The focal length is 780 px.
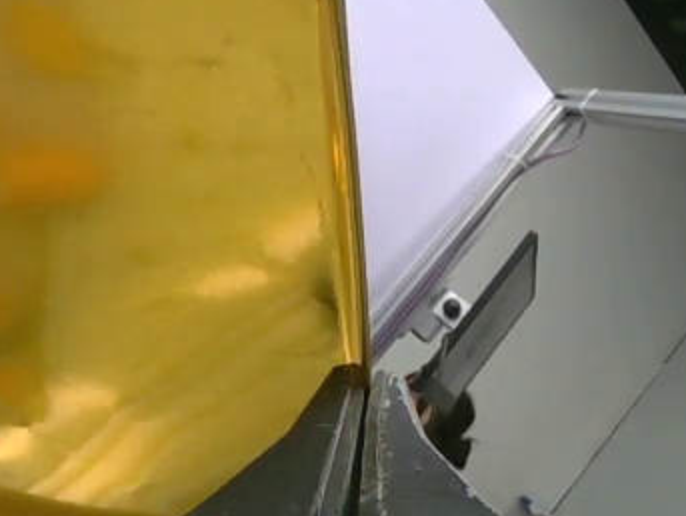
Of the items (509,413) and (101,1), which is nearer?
(101,1)

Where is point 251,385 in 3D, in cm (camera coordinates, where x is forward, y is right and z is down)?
(17.4, -2.0, 2.8)

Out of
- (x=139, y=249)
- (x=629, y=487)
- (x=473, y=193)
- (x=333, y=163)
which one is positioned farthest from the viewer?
(x=629, y=487)

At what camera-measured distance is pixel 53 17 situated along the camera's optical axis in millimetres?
159

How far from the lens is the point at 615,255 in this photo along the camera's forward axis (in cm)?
289.8

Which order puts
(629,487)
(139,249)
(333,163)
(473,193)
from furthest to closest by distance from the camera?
(629,487) > (473,193) > (139,249) > (333,163)

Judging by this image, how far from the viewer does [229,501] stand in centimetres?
8.5

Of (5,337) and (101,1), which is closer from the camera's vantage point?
(101,1)

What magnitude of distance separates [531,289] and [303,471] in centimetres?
88.3

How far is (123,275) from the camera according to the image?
0.179 metres

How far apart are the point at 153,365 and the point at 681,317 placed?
3.303 meters

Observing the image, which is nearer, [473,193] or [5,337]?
[5,337]

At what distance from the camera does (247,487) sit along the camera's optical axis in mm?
89

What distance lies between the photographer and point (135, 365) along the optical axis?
0.608ft

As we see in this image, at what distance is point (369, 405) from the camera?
119 millimetres

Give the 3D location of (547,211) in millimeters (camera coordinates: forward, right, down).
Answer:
(2699, 719, -165)

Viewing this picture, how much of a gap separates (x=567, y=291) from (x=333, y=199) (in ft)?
9.165

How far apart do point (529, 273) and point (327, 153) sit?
0.744 m

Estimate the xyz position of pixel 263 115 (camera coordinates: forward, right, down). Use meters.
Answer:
(0.154, -0.015, -0.028)

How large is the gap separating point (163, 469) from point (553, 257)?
2.690m

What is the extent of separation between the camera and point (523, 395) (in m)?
2.828

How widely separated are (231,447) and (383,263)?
28.75 inches

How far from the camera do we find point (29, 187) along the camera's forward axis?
176mm
